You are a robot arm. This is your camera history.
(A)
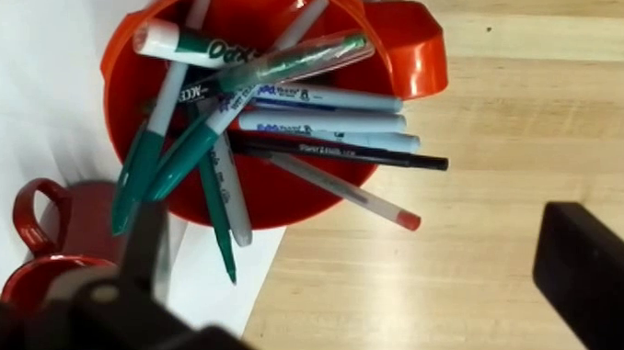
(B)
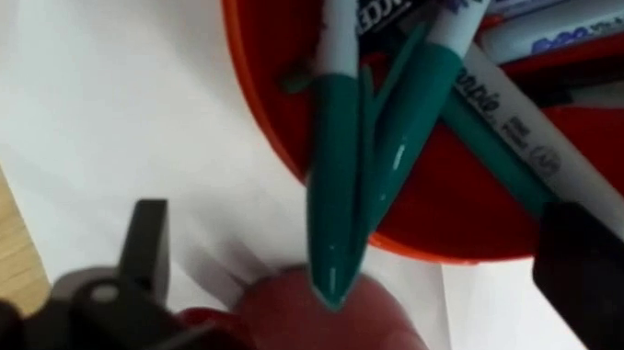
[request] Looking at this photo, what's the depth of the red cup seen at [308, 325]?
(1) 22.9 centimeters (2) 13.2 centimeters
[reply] (1) 22.9 centimeters
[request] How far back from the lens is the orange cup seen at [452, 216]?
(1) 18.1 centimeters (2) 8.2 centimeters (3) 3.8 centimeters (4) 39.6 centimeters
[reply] (1) 18.1 centimeters
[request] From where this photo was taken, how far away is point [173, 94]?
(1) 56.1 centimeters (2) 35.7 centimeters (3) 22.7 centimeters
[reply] (3) 22.7 centimeters
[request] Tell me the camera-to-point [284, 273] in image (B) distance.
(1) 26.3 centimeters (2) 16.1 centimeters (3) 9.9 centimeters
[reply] (1) 26.3 centimeters
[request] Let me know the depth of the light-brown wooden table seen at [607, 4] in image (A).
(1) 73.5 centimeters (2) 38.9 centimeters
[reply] (2) 38.9 centimeters
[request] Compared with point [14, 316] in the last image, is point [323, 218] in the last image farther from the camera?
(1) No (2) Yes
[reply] (2) Yes
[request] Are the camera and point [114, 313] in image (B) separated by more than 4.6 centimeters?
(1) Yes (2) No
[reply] (1) Yes
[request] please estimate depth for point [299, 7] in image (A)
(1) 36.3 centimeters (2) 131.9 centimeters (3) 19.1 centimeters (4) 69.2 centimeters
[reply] (1) 36.3 centimeters
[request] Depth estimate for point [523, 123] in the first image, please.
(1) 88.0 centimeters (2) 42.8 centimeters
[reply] (2) 42.8 centimeters
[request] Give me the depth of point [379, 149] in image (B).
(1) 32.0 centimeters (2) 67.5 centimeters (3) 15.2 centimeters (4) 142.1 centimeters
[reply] (3) 15.2 centimeters
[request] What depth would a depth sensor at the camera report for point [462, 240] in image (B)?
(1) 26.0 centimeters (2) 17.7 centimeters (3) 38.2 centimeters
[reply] (2) 17.7 centimeters
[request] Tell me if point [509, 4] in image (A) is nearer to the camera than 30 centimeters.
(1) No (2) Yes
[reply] (1) No
